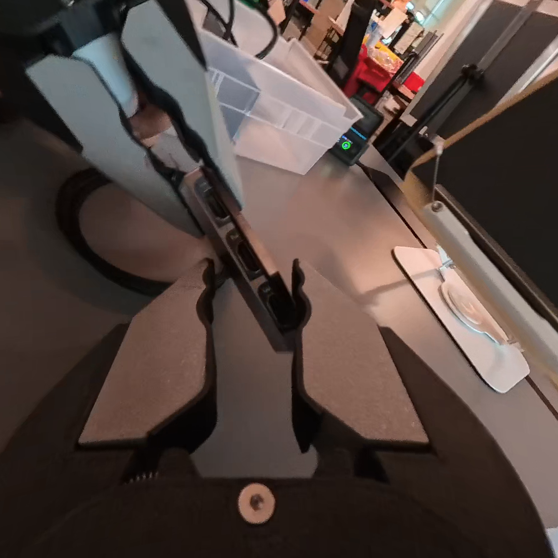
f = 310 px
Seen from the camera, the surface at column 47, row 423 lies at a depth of 6.0 cm.
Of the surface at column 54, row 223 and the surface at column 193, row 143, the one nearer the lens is the surface at column 193, row 143.
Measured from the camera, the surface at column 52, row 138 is 23.3 cm away.
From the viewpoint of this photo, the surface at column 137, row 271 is 20.2 cm away.
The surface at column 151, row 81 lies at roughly 14.0 cm from the camera.
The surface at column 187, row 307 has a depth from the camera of 9.9 cm.
